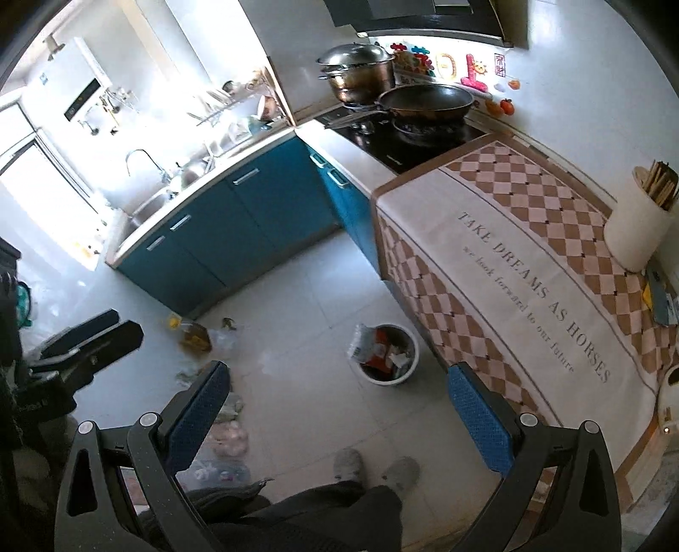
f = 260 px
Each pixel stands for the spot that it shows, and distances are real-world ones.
What's the spatial distance between pixel 357,390 and pixel 529,148?
Answer: 46.9 inches
Estimate the true distance between pixel 381,313 and pixel 261,120.
Answer: 44.9 inches
What's the camera's distance to pixel 261,120?
Answer: 41.1 inches
